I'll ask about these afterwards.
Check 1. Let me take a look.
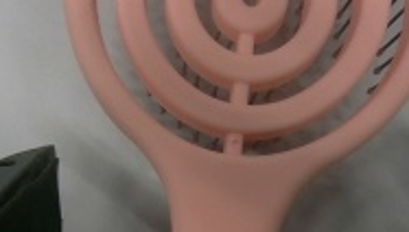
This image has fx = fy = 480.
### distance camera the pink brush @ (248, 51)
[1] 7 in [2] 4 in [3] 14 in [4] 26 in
2

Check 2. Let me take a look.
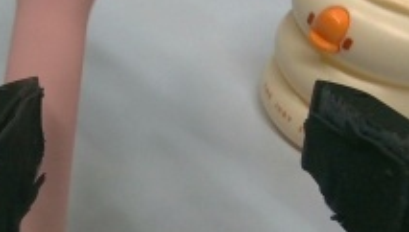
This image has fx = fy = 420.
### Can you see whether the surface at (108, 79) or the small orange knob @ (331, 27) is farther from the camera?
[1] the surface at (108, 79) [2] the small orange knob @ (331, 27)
1

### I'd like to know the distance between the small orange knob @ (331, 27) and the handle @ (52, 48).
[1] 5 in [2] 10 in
1

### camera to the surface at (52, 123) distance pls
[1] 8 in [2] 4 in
2

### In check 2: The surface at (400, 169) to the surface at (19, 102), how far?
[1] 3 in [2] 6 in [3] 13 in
1

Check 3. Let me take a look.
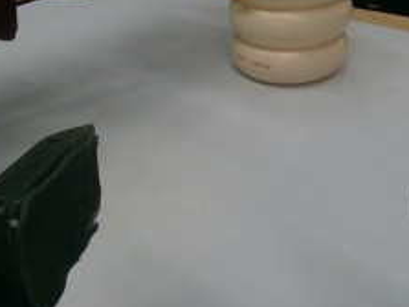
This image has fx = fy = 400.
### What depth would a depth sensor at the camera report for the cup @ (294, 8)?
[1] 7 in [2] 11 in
2

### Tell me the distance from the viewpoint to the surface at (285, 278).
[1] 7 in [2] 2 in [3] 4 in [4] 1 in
1

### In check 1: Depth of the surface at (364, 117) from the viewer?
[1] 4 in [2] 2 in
1

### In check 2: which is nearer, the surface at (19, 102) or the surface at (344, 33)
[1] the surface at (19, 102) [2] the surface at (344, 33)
1

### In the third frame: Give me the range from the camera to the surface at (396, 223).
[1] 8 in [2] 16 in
1

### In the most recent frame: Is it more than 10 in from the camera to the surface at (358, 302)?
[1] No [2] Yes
1

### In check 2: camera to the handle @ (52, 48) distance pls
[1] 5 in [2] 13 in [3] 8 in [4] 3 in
1

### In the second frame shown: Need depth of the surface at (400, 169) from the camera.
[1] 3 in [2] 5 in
1

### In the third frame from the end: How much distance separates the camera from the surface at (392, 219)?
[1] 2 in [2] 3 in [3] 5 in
3

